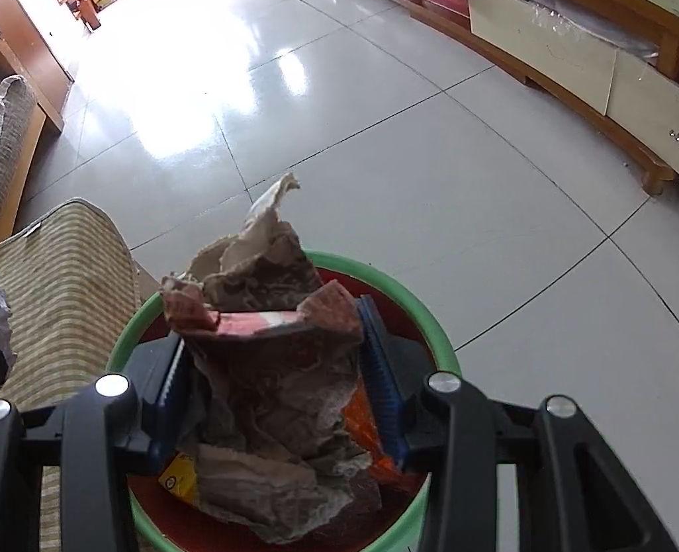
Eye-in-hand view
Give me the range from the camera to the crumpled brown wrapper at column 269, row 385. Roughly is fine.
about 99 mm

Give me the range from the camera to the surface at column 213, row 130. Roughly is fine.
about 1168 mm

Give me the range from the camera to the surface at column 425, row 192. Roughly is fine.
about 850 mm

